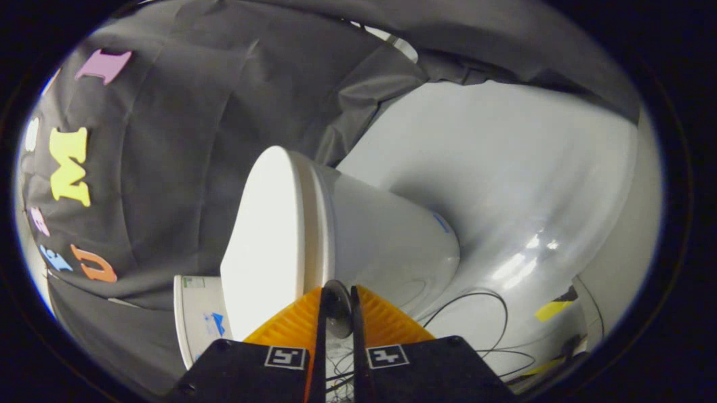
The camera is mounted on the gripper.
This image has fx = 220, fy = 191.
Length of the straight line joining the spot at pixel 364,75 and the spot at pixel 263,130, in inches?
19.1 inches.

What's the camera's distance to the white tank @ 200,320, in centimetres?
33.7 centimetres.

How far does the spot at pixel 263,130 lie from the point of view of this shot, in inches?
31.0 inches.

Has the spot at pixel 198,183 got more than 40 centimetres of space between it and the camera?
Yes.

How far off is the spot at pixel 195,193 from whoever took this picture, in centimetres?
75.8 centimetres.

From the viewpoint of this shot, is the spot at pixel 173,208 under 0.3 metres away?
No.

